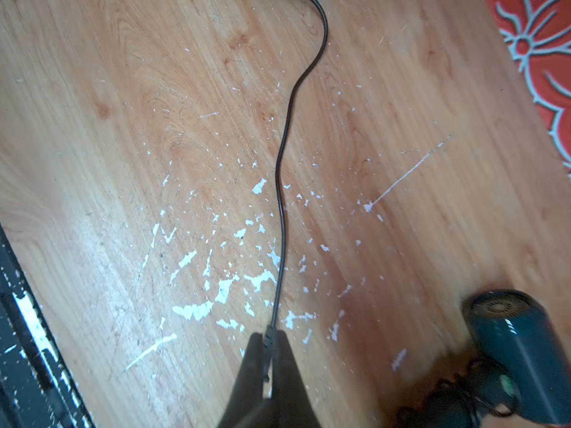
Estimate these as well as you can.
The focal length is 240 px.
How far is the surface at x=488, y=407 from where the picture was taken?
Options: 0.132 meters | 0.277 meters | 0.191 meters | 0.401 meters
0.277 meters
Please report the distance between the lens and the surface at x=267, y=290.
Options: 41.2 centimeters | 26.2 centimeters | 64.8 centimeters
26.2 centimeters
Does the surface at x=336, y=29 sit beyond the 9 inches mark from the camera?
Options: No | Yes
Yes
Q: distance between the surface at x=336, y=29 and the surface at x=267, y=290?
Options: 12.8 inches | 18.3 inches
12.8 inches
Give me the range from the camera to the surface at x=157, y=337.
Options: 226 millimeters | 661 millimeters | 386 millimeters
226 millimeters
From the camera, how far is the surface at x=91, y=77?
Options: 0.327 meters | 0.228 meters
0.228 meters
